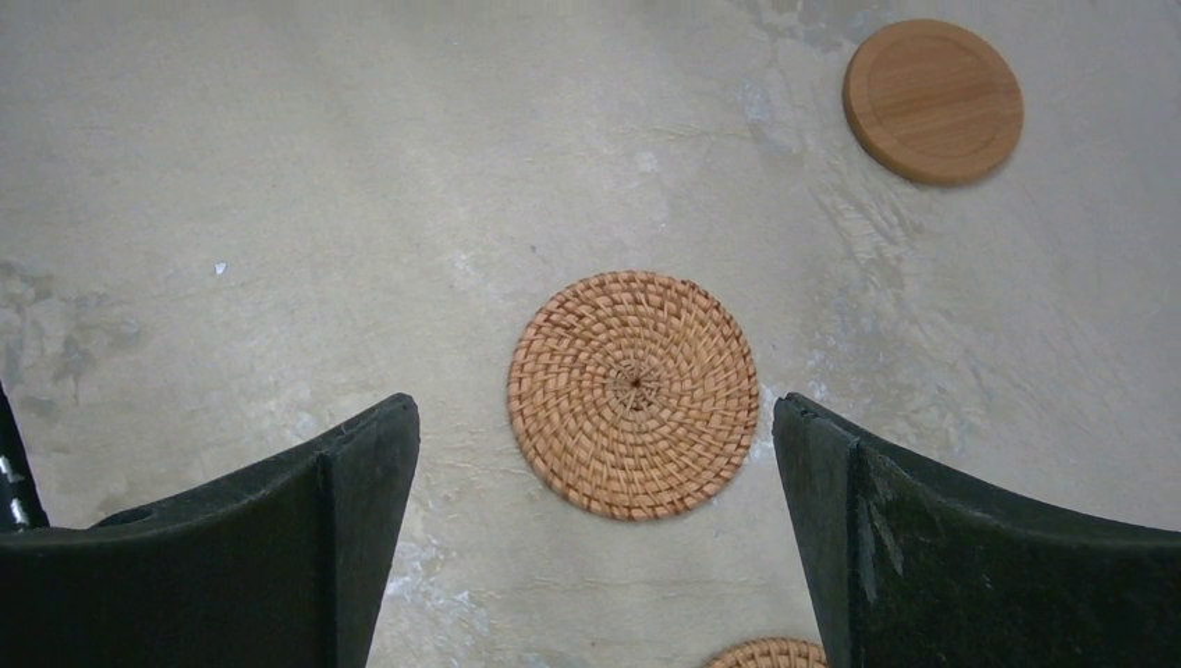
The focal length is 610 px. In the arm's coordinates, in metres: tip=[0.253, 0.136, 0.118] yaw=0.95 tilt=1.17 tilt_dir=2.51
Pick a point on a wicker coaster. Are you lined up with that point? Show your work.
Wicker coaster: pixel (632, 386)
Going straight down, the gripper lands at: (591, 449)
Gap right in the picture ~ 0.018 m
Gap up in the picture ~ 0.026 m
Picture right, in the arm's axes = (cos(yaw), sin(yaw)) = (cos(0.95), sin(0.95)) = (0.582, 0.813)
Picture up, in the arm's axes = (-sin(yaw), cos(yaw)) = (-0.813, 0.582)
Move = gap right * picture right + gap up * picture up = 0.018 * (0.582, 0.813) + 0.026 * (-0.813, 0.582) = (-0.011, 0.030) m
New position = tip + move = (0.253, 0.136) + (-0.011, 0.030) = (0.242, 0.166) m
Length of the move = sqrt((-0.011)**2 + 0.030**2) = 0.032 m
Lined up (within 0.02 m)? 0.032 >= 0.02, so no
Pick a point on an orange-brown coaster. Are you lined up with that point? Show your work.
Orange-brown coaster: pixel (932, 91)
Going straight down, the gripper lands at: (591, 449)
Gap right in the picture ~ 0.168 m
Gap up in the picture ~ 0.174 m
Picture right, in the arm's axes = (cos(yaw), sin(yaw)) = (cos(0.95), sin(0.95)) = (0.582, 0.813)
Picture up, in the arm's axes = (-sin(yaw), cos(yaw)) = (-0.813, 0.582)
Move = gap right * picture right + gap up * picture up = 0.168 * (0.582, 0.813) + 0.174 * (-0.813, 0.582) = (-0.044, 0.238) m
New position = tip + move = (0.253, 0.136) + (-0.044, 0.238) = (0.209, 0.374) m
Length of the move = sqrt((-0.044)**2 + 0.238**2) = 0.242 m
Lined up (within 0.02 m)? 0.242 >= 0.02, so no
